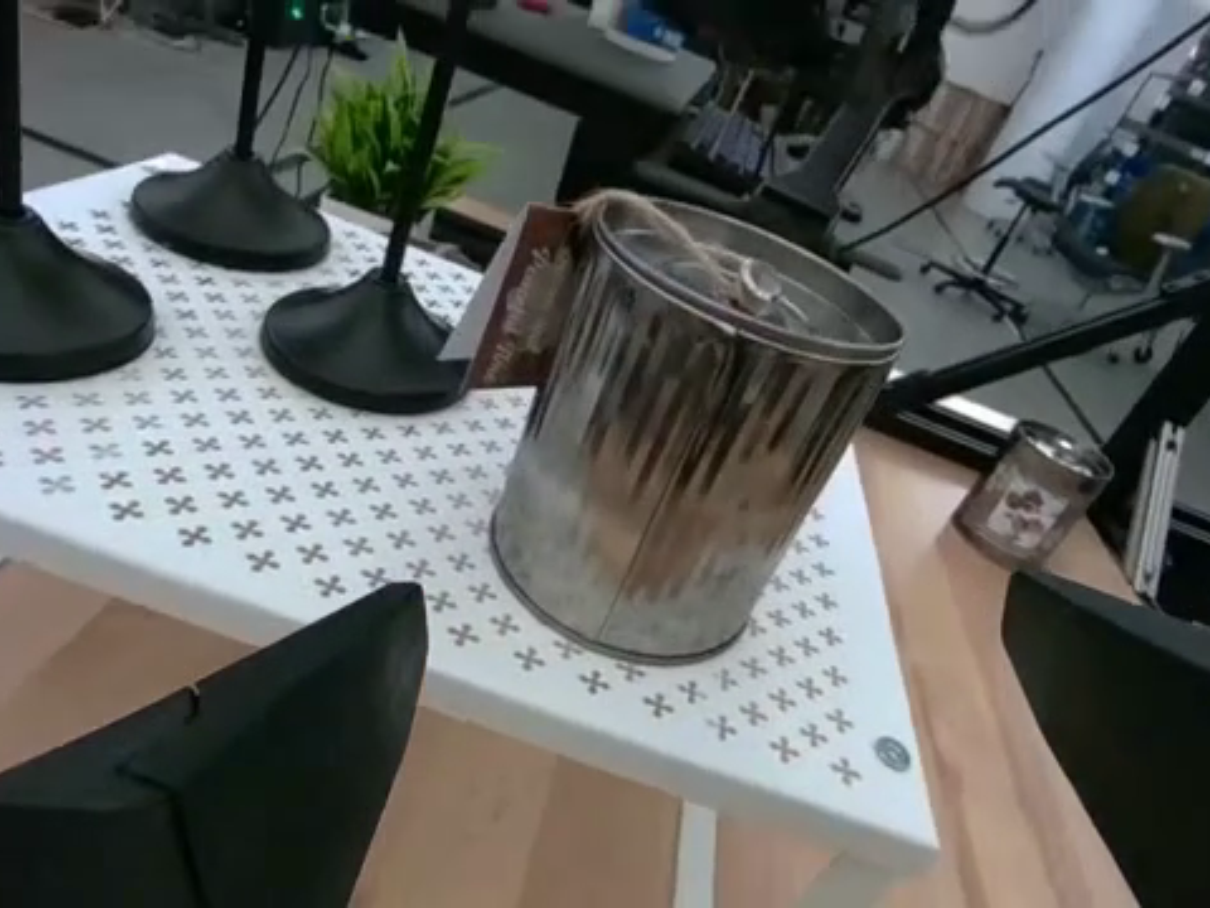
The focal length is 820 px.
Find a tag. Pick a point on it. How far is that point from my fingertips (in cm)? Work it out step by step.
Where the fingertips would meet: pixel (710, 606), depth ≈ 11.0 cm
Tag: pixel (507, 331), depth ≈ 20.2 cm
Forward = object depth − fingertip depth = 20.2 − 11.0 = 9.2 cm
Right of the fingertips ≈ -4.1 cm
Down from the fingertips ≈ -5.2 cm
Total distance = √(forward² + right² + down²) = √(9.2² + (-4.1)² + (-5.2)²) = 11.3 cm
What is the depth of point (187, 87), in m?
3.382
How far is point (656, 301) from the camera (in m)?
0.160
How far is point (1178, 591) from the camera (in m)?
0.776
